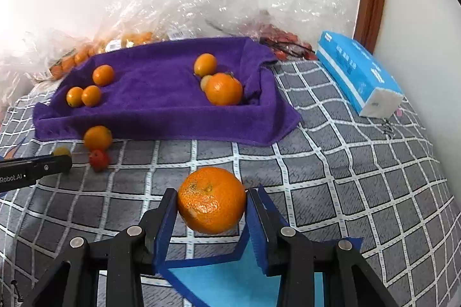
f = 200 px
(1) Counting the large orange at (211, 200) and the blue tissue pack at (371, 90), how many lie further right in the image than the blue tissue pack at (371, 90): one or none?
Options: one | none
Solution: none
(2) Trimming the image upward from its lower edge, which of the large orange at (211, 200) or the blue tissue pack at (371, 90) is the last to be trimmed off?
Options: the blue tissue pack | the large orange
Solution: the blue tissue pack
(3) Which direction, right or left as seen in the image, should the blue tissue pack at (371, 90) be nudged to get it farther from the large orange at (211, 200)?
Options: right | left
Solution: right
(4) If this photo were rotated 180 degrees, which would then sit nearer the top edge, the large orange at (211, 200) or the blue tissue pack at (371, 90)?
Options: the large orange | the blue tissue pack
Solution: the large orange
